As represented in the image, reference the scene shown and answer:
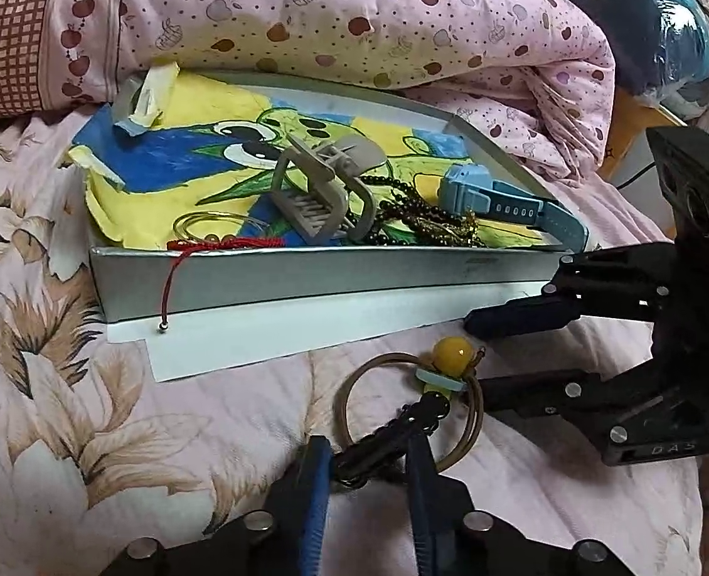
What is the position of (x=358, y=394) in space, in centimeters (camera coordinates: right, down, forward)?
(0.1, 4.0, 14.1)

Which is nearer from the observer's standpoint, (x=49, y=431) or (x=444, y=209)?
(x=49, y=431)

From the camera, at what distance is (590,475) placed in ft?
0.473

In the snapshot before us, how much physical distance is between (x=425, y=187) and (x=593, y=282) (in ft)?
0.547

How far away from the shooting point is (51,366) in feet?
0.346

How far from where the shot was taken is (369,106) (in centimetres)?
37.4

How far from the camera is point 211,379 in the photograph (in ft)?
0.418

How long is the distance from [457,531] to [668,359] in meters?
0.125

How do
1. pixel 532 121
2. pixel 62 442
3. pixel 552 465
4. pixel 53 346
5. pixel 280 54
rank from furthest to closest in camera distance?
pixel 532 121
pixel 280 54
pixel 552 465
pixel 53 346
pixel 62 442

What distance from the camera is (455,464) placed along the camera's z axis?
12.8cm

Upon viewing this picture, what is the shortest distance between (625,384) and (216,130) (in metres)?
0.308

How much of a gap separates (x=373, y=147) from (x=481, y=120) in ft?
1.046

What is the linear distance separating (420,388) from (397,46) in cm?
31.1

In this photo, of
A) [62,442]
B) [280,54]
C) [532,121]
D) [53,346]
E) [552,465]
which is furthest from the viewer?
[532,121]

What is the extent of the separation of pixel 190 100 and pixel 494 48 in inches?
11.80

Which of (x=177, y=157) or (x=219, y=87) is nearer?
(x=177, y=157)

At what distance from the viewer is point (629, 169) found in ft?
1.728

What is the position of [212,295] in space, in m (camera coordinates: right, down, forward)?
(-0.056, 0.002, 0.145)

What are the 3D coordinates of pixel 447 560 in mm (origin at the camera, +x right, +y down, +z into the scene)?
(19, 53, 61)

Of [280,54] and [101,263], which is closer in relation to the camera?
[101,263]

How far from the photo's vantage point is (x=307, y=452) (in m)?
0.104

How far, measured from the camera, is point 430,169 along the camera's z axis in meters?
0.338

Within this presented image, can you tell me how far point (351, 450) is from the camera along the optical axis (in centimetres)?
11.6
